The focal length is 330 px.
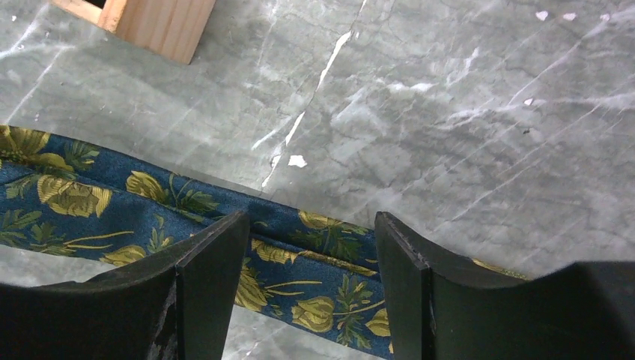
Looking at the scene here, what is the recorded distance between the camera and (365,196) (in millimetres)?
153

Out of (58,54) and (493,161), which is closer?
(493,161)

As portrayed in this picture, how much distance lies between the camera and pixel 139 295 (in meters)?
0.06

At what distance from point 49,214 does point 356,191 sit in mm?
129

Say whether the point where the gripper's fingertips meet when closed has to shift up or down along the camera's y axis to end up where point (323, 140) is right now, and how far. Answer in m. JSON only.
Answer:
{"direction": "up", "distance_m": 0.036}

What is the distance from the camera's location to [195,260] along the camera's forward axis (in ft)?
0.30

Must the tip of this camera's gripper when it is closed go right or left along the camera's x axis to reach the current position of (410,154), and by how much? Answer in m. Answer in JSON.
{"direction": "right", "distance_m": 0.046}

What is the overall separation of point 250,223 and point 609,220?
16.1 cm

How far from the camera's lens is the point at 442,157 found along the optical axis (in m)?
0.15

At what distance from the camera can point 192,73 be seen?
0.16m

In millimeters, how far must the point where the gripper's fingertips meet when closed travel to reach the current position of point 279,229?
17

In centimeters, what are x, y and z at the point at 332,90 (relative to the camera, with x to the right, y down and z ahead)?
(0.4, -4.0, 14.9)

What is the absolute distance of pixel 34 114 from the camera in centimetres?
17.1

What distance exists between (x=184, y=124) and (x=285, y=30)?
6.7 cm

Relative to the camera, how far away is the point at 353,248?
151mm

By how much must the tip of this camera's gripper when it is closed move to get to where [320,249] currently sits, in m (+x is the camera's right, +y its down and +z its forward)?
(0.005, 0.015, 0.003)

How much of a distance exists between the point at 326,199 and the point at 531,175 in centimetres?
9.2

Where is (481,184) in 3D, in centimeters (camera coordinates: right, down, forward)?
(7.1, 0.3, 14.6)

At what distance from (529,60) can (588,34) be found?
0.02 m

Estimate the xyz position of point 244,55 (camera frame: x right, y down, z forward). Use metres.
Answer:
(-0.037, -0.058, 0.153)

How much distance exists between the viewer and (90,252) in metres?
0.14

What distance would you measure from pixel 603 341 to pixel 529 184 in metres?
0.13

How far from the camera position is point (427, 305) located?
0.08 m
